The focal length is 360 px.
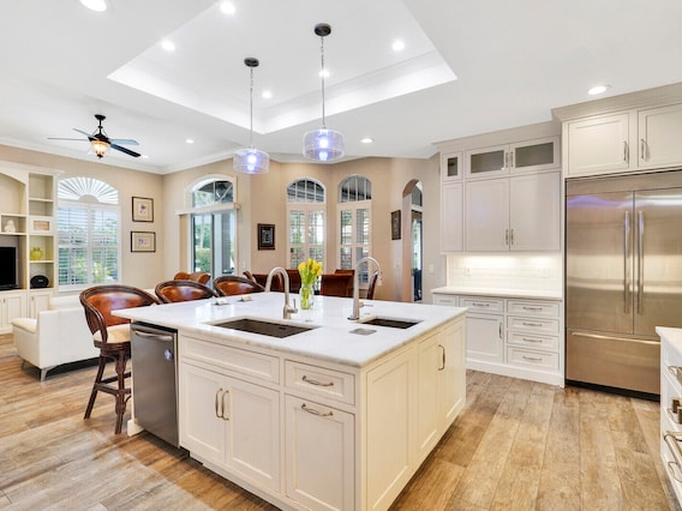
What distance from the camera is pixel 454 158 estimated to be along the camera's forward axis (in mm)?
4496

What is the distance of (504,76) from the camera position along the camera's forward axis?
2911 mm

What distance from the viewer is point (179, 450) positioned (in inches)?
95.5

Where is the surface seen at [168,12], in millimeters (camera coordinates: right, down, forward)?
(-1100, -1550, 2269)

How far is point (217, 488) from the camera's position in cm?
203

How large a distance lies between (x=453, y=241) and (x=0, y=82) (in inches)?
219

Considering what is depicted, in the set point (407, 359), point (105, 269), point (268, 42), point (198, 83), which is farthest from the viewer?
point (105, 269)

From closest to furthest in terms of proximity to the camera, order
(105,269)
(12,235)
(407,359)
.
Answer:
(407,359) < (12,235) < (105,269)

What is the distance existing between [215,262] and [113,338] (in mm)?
4825

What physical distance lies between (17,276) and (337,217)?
5.83m

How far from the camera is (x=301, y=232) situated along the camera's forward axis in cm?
752

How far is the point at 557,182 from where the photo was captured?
3.83 meters

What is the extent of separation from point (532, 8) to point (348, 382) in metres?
2.35

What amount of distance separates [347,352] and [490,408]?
2177mm

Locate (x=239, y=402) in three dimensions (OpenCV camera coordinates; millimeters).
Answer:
(-546, 792, 1915)

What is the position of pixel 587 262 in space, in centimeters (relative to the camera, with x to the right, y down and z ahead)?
(240, 7, 350)

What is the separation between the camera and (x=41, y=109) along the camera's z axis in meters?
4.76

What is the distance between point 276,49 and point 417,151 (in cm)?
260

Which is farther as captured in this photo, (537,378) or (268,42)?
(537,378)

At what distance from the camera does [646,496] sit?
2.00m

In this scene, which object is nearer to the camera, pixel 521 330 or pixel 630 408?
pixel 630 408

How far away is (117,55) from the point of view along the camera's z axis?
273 cm

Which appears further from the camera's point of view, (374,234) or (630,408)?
(374,234)
